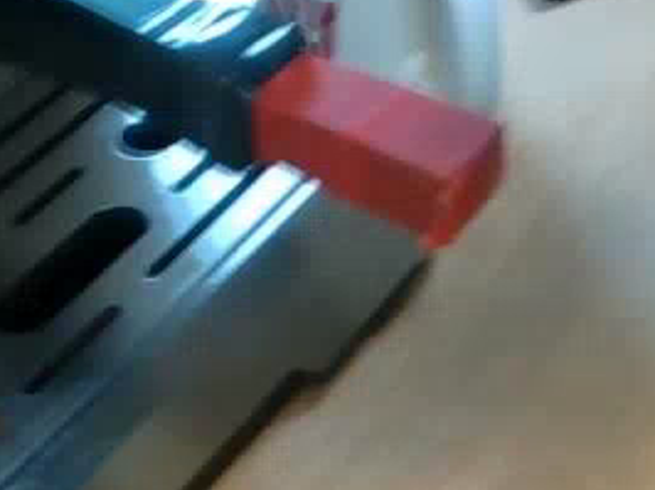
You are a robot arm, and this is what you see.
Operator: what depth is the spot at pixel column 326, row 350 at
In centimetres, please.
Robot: around 42.6 centimetres
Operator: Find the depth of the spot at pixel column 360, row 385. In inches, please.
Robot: around 17.6 inches
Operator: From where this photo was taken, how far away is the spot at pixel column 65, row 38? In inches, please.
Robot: around 12.1 inches
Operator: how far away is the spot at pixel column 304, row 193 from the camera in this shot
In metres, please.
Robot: around 0.424 metres
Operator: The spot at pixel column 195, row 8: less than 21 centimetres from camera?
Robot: nope
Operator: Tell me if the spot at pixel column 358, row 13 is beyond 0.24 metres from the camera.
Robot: yep
